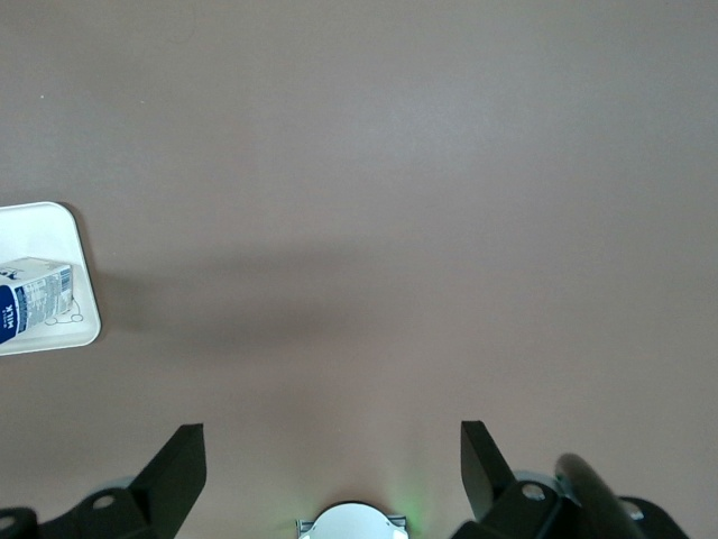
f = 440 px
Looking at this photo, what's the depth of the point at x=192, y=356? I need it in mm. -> The point at x=192, y=356 sits about 671 mm away.
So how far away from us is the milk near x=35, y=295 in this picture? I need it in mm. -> Estimated at 563 mm.
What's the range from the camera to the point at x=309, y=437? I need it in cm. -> Around 70.0 cm.
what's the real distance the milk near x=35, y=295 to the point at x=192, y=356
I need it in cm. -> About 22.1 cm apart.
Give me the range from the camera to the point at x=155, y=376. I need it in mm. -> Looks like 678 mm.
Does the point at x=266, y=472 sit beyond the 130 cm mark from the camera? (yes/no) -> no
